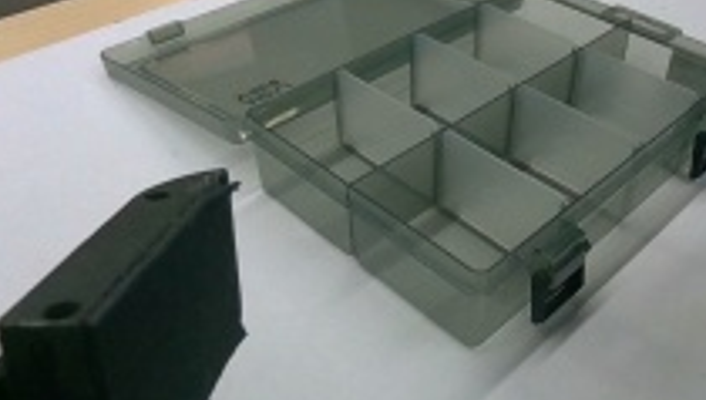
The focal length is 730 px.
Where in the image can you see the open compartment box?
(479, 115)

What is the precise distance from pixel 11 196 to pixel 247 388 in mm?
151

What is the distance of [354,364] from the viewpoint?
0.257m

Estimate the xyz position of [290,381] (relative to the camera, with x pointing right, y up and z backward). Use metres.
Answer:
(-0.020, -0.061, -0.253)

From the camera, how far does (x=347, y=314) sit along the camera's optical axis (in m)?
0.274

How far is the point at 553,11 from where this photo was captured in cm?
37.4

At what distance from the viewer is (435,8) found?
456mm

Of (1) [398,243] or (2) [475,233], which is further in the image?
(2) [475,233]

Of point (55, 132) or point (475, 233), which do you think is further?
point (55, 132)

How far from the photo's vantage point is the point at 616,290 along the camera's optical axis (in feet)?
0.900

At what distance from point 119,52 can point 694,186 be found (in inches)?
12.13

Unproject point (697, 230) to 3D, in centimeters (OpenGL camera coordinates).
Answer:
(14.7, -1.3, -29.7)

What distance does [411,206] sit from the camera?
29.9 cm

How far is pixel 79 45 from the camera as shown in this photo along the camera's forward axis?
43.3 centimetres

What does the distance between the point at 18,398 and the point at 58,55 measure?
1.276 ft

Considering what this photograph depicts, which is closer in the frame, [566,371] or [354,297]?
[566,371]

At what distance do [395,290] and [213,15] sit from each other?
24.8 cm

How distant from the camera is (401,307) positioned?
27.4cm
